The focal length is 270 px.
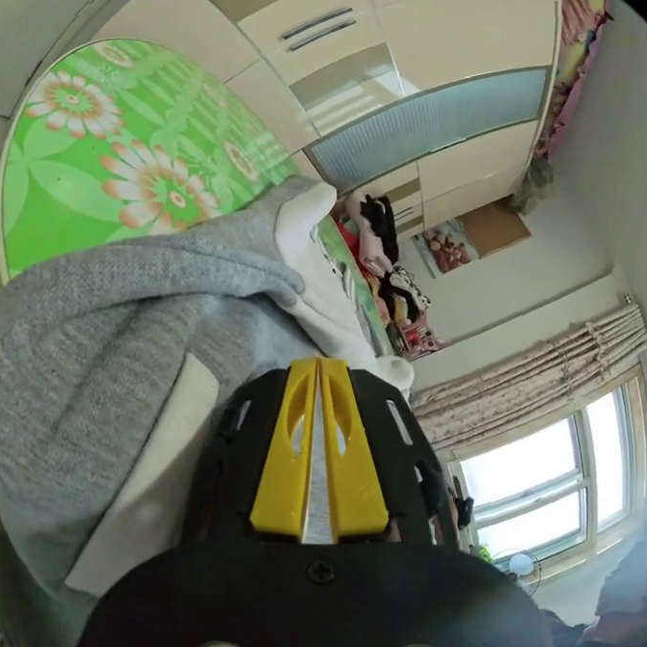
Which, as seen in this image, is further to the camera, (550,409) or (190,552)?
(550,409)

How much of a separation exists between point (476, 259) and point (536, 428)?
1.70 m

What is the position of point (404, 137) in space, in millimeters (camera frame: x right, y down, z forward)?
(446, -1034, 1288)

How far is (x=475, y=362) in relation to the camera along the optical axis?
87.95 inches

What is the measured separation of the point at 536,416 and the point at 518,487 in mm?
989

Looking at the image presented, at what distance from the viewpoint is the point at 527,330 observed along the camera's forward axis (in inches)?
82.39

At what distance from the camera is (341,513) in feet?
0.19

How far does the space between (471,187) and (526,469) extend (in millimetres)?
2753

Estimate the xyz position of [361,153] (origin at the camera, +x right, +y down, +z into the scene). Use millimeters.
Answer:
(208, -925, 1333)

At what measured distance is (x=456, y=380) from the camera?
7.257 ft

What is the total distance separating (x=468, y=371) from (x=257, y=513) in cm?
258.2

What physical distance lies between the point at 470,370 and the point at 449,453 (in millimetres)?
759

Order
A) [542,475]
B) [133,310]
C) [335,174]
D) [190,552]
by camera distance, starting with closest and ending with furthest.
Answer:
[190,552] → [133,310] → [335,174] → [542,475]

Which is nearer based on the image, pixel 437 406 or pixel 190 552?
pixel 190 552

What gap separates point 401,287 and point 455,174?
0.98m

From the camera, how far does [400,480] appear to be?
0.215 feet

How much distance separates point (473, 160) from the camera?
160.2 cm

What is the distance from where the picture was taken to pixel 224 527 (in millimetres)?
52

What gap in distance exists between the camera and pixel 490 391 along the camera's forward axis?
1973 millimetres

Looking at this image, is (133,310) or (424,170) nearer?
(133,310)

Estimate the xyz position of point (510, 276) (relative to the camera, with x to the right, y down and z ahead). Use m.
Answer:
(1.801, -0.511, 2.286)

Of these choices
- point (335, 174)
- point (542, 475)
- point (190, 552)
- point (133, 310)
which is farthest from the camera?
point (542, 475)

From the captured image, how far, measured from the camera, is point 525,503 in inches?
79.53
